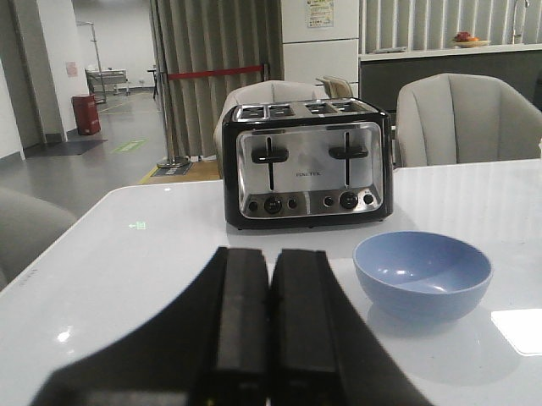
Estimate the distance from the camera to the surface at 217,347. Report lengths in centimeters. Approx. 7.7 centimetres
Estimate the distance that separates the surface at 240,294 and the surface at 167,331. Report lengths in centimeters. Approx. 2.2 centimetres
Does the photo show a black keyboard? No
Where in the image do you see a blue bowl, and how far from the camera (in centimeters)? 422,275, 48.4 centimetres
